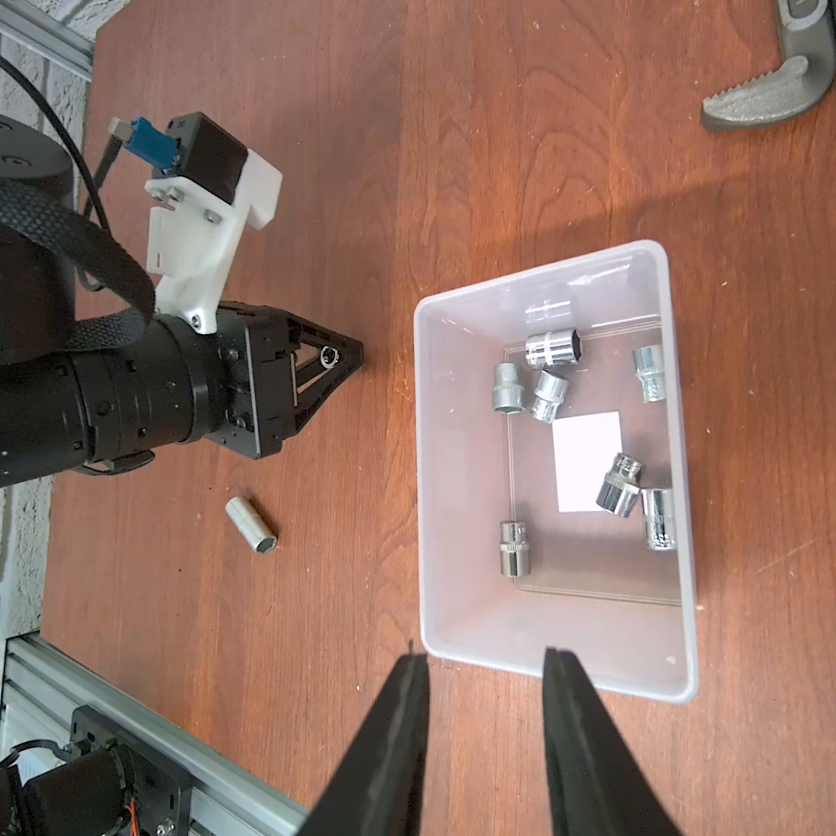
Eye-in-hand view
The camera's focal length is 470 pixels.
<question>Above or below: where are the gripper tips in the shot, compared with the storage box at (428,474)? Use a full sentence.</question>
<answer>In the shot, the gripper tips are below the storage box at (428,474).</answer>
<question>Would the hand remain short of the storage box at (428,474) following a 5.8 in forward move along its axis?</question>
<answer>No.</answer>
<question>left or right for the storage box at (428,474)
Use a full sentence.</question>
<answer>Relative to my fingers, the storage box at (428,474) is on my left.</answer>
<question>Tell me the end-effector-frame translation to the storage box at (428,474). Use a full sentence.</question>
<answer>The fingertips will meet the storage box at (428,474) after a gripper-frame move of 1.1 in to the left, 1.1 in down and 4.5 in forward.</answer>
